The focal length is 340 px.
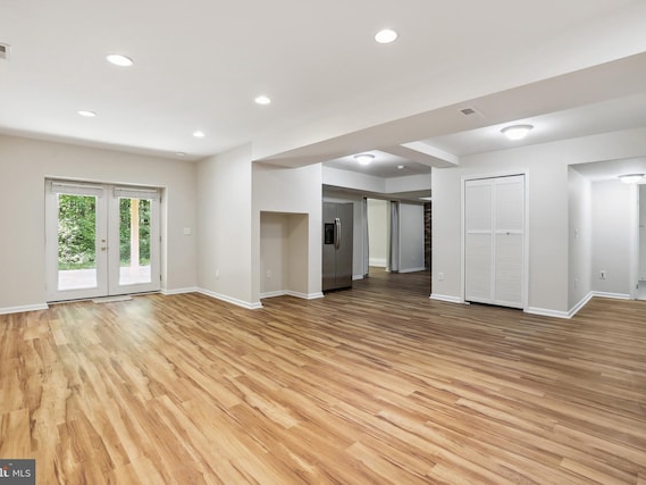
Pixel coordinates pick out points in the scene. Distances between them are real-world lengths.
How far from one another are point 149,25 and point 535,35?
2.70m

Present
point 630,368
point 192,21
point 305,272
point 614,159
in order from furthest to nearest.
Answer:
point 305,272 → point 614,159 → point 630,368 → point 192,21

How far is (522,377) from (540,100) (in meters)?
2.32

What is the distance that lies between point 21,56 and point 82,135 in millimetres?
2532

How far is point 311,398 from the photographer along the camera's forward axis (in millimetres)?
2538

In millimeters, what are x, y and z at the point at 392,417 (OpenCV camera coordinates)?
(459, 1161, 2269)

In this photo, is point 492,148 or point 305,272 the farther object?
point 305,272

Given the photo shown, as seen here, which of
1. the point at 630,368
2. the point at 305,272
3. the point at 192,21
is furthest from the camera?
the point at 305,272

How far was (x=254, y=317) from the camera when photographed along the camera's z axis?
16.3 feet

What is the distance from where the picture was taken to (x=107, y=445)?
193 cm

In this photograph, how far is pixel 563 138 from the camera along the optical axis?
15.9ft

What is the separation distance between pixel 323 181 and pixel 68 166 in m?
4.53

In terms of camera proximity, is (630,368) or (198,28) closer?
(198,28)

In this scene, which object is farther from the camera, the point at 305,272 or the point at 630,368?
the point at 305,272

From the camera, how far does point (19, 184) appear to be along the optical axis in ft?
16.8

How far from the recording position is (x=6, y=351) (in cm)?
345

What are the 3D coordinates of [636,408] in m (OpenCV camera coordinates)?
(2.19, 1.16, 2.41)

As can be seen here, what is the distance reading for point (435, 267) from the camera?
6322 millimetres

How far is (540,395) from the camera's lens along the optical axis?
2.58 meters

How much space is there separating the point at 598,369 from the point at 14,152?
7.79m

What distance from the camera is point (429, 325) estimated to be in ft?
15.0

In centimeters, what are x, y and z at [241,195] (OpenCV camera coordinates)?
(-136, -77, 565)

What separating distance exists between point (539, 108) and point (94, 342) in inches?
198
